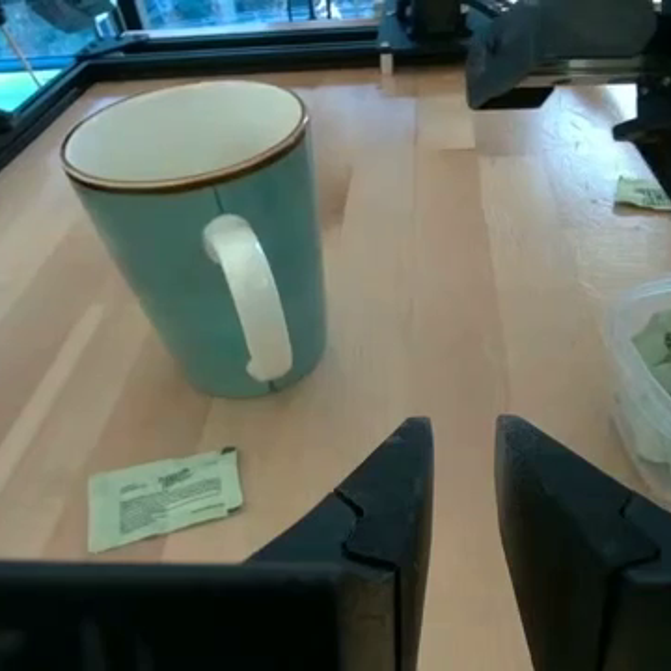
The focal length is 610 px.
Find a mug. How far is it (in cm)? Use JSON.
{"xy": [189, 157], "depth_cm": 23.6}
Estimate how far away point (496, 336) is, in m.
0.31
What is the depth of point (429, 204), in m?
0.41
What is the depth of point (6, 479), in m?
0.26
